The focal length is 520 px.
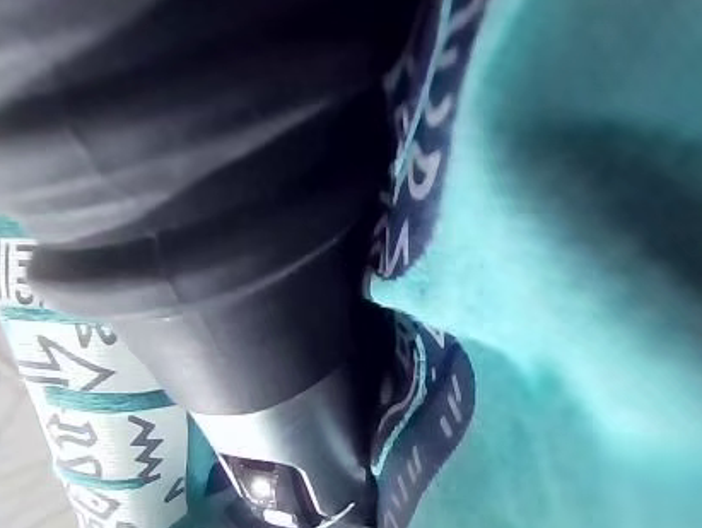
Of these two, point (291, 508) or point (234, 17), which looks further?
point (291, 508)

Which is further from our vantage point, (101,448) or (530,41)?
(101,448)

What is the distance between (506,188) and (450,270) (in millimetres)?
10

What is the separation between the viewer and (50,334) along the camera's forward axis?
75 millimetres

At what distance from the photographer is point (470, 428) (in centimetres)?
5.6

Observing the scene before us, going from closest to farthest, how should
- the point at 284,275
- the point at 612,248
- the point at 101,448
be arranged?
the point at 612,248
the point at 284,275
the point at 101,448

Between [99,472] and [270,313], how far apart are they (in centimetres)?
5.3

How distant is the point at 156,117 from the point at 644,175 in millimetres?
47

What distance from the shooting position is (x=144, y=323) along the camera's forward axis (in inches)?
2.53

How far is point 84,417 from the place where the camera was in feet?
0.275

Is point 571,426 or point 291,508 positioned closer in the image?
point 571,426

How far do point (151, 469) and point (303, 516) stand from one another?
3.1 cm

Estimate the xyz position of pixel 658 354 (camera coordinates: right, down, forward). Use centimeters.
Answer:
(2.4, 0.7, 4.0)

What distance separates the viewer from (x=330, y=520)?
7.7 centimetres

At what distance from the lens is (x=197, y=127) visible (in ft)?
0.193

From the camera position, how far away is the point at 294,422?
7.2 centimetres

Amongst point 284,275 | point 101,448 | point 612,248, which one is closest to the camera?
point 612,248

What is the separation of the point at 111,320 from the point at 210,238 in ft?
0.062

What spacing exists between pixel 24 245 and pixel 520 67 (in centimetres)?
6.4

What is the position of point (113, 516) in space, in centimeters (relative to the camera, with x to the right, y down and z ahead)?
(-4.3, 4.6, 9.1)

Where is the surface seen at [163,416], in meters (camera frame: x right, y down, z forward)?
(-0.032, 0.026, 0.085)

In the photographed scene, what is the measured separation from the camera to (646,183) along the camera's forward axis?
0.135 feet

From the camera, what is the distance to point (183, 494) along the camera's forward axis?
94 millimetres
